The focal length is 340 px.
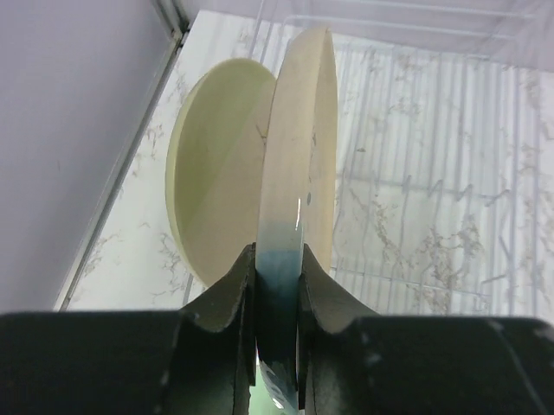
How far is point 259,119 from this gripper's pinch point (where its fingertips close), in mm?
172

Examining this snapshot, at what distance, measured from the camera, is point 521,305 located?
36.5 cm

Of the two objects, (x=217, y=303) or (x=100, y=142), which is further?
(x=100, y=142)

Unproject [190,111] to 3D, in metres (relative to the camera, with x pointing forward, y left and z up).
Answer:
(0.223, 0.061, 0.064)

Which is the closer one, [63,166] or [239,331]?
[239,331]

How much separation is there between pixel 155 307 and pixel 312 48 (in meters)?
0.359

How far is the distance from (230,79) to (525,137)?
0.378 metres

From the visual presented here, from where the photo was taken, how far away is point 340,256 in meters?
0.395

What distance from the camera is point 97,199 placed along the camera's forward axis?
463 millimetres

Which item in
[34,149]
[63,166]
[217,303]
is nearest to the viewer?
[217,303]

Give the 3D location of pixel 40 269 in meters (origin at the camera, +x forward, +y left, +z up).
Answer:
(0.411, 0.296, -0.074)

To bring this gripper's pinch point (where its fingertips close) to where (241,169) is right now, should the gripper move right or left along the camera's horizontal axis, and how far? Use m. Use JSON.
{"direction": "left", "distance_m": 0.032}

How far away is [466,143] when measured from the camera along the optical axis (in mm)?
421

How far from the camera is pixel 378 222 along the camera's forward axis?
40.3 centimetres

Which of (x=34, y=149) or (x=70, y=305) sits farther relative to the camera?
(x=70, y=305)

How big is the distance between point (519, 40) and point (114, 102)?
52.5 centimetres

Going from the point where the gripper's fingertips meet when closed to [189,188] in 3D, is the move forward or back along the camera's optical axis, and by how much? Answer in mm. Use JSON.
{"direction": "forward", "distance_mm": 82}

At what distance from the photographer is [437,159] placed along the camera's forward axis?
1.371ft

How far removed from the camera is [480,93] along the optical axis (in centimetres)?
43.7

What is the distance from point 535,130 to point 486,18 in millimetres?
148

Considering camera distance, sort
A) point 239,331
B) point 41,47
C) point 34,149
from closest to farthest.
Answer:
point 239,331
point 41,47
point 34,149

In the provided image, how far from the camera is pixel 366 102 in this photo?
17.61 inches

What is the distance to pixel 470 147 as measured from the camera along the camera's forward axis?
1.374 feet

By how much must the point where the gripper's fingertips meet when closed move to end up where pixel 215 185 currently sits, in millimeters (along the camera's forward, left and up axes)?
(110, 49, 36)

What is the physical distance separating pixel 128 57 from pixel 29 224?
0.252m

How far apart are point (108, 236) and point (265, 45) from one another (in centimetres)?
33.5

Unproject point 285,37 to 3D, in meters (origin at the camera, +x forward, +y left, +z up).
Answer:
(0.486, -0.005, 0.247)
